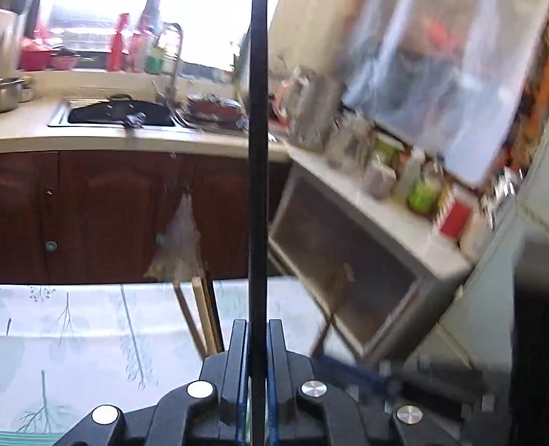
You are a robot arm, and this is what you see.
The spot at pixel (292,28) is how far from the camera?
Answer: It's 126.2cm away.
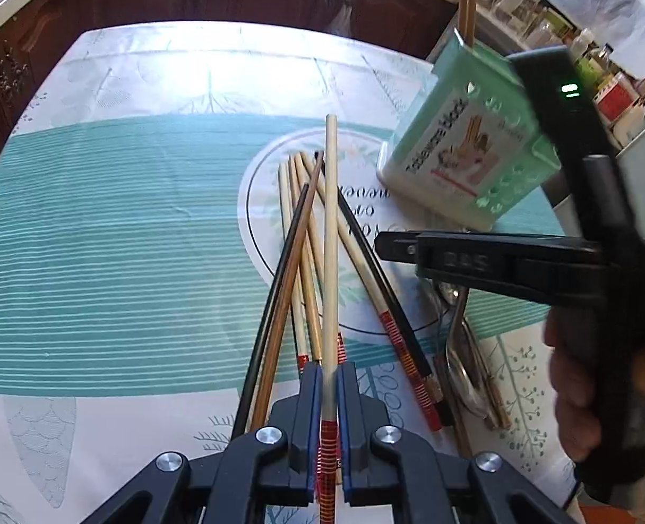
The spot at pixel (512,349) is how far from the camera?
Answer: It's 24.0cm away.
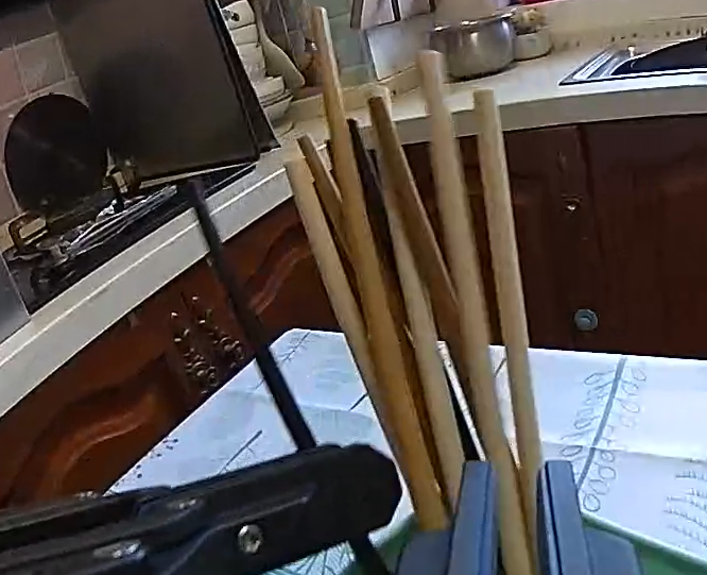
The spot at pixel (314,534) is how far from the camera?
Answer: It's 11.7cm away.
